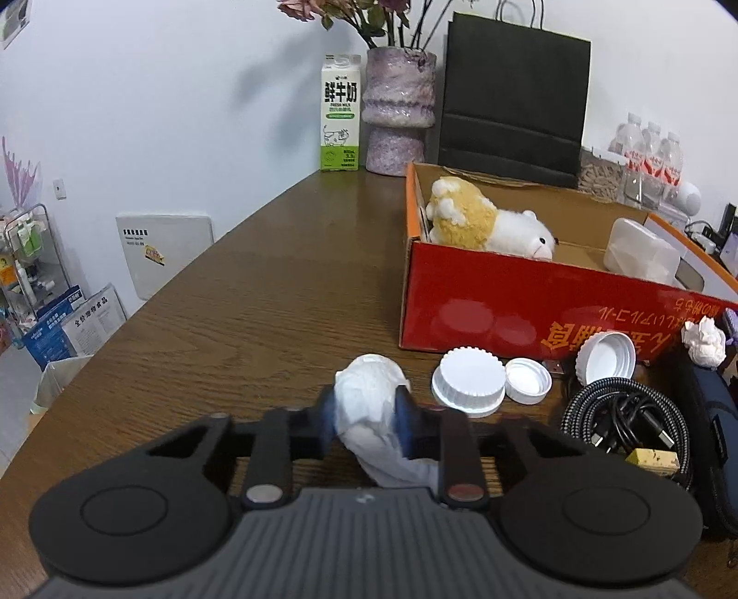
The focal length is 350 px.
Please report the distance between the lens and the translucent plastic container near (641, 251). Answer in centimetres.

26.3

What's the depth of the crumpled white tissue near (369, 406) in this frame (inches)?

5.0

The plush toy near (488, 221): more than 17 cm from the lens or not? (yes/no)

Yes.

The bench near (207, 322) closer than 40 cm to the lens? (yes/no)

Yes.

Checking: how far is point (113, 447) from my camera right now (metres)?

0.136

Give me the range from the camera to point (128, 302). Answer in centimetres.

113.7

